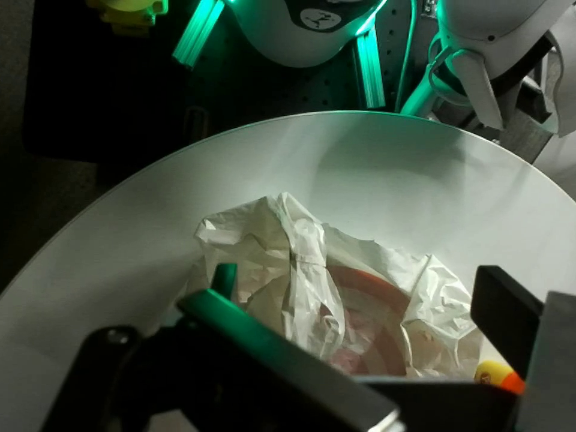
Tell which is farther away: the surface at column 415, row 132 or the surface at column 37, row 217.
The surface at column 37, row 217

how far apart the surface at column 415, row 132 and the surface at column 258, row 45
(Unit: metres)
0.222 m

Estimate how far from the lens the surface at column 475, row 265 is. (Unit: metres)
0.534 m

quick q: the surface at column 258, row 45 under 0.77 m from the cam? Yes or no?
Yes

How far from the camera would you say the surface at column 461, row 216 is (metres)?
0.528 m

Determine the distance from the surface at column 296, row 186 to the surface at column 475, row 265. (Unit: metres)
0.239 m

